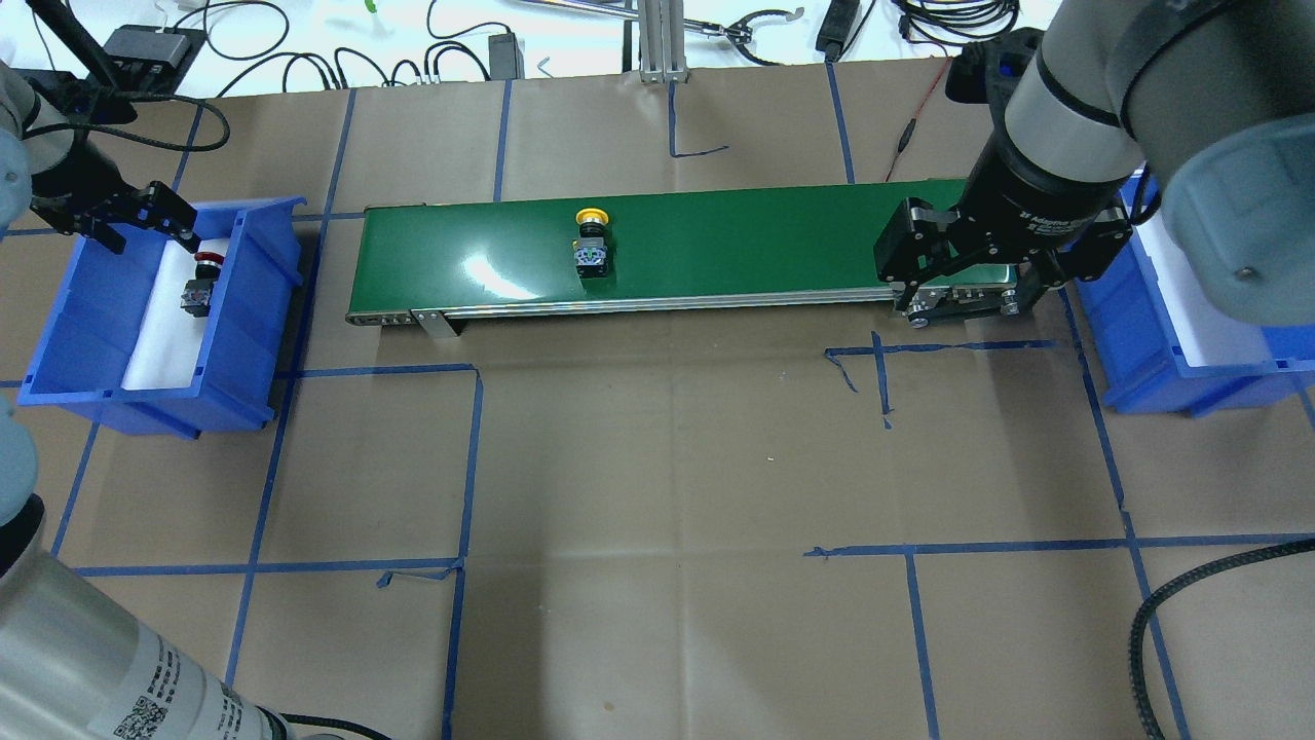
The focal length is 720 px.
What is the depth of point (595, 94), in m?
1.075
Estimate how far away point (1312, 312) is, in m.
0.256
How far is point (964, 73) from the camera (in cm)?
44.4
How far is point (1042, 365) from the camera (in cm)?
86.0
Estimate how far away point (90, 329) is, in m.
0.836
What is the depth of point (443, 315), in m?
0.874
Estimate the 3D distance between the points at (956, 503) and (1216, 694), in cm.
29.2
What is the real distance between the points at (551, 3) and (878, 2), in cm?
56.3
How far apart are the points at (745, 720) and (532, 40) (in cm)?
109.1
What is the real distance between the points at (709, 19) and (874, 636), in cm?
100.1
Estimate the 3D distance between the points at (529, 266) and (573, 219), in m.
0.085
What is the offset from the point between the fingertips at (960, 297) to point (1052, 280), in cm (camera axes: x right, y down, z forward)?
4.5, -0.7, -4.7
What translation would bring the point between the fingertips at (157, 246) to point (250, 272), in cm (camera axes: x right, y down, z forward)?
10.1, 2.9, 1.1
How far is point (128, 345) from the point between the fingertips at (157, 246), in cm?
14.6
